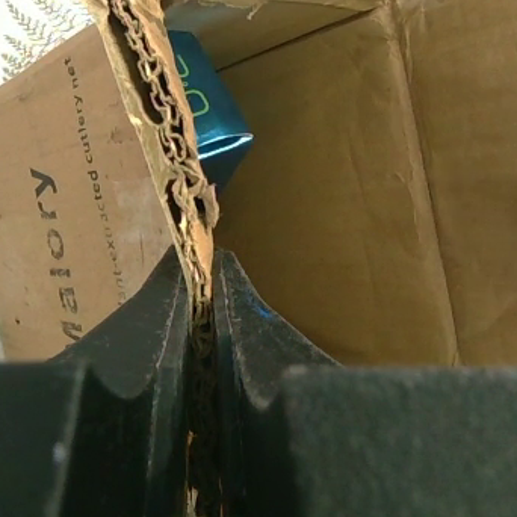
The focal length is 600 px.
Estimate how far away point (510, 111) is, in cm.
19.4
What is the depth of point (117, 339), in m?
0.087
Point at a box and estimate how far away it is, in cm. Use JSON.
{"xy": [396, 218], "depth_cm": 23.2}
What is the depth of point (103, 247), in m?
0.198
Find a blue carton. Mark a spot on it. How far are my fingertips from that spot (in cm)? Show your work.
Where the fingertips would meet: pixel (203, 261), depth ~ 14.9 cm
Blue carton: pixel (225, 139), depth ~ 19.6 cm
Forward = object depth - fingertip depth = 19.6 - 14.9 = 4.7 cm
Right of the fingertips ~ 0.7 cm
Down from the fingertips ~ -3.5 cm
Total distance = sqrt(forward**2 + right**2 + down**2) = sqrt(4.7**2 + 0.7**2 + (-3.5)**2) = 5.9 cm
